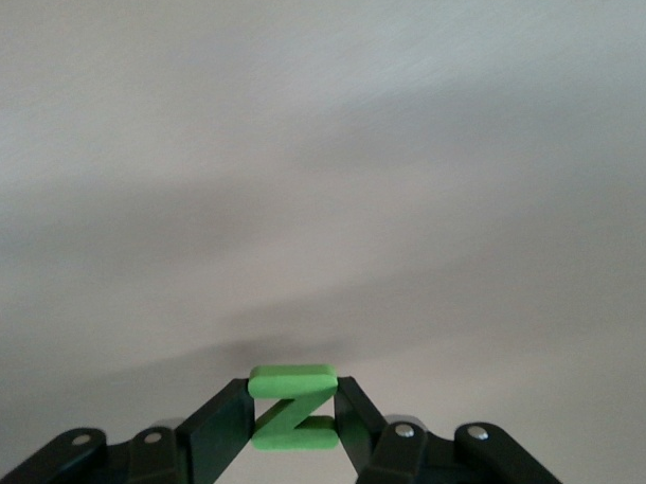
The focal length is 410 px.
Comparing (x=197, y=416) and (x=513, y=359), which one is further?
(x=513, y=359)

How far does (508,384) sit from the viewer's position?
0.23 m

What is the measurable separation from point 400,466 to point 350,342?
11.2cm

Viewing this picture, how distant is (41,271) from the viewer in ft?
0.56

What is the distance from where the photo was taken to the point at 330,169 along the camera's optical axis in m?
0.18

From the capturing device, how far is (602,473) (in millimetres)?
263

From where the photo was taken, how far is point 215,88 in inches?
6.57

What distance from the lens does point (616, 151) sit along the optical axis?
0.690ft

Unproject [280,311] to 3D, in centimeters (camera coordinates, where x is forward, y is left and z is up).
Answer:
(19.5, 2.0, -3.3)

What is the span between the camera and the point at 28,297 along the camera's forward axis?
0.17m

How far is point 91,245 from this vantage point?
172mm

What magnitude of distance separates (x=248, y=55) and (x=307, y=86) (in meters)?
0.03

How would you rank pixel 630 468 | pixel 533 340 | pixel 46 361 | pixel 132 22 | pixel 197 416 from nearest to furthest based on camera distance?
1. pixel 197 416
2. pixel 132 22
3. pixel 46 361
4. pixel 533 340
5. pixel 630 468

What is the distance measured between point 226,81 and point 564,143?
165 millimetres

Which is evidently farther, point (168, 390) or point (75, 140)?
point (168, 390)

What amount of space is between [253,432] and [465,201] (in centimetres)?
14.0

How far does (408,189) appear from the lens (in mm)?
193

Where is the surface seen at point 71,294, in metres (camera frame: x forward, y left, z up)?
(0.175, 0.109, -0.023)

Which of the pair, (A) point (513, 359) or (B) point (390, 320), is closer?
(B) point (390, 320)

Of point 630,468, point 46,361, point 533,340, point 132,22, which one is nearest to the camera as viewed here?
point 132,22

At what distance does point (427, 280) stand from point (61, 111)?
176mm

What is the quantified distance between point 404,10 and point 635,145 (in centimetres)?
14.2

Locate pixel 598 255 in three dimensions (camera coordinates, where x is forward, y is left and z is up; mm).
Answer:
(223, -151, -8)
